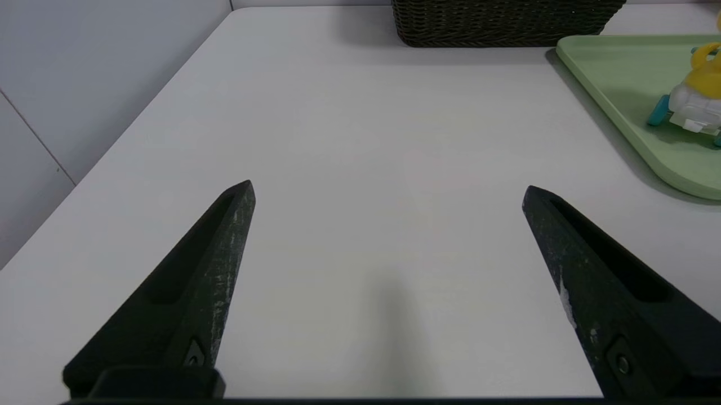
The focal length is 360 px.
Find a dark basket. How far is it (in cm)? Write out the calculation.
Pixel: (436, 23)
Opposite edges: (395, 23), (605, 23)
Size in the image = 605 − 395 = 210 px
Physical size ≈ 23.5 cm
Distance from the camera = focal length × physical size / size in the image = 360 × 23.5 / 210 = 40.3 cm
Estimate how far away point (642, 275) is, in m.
0.081
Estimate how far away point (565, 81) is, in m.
0.366
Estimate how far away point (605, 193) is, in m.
0.249
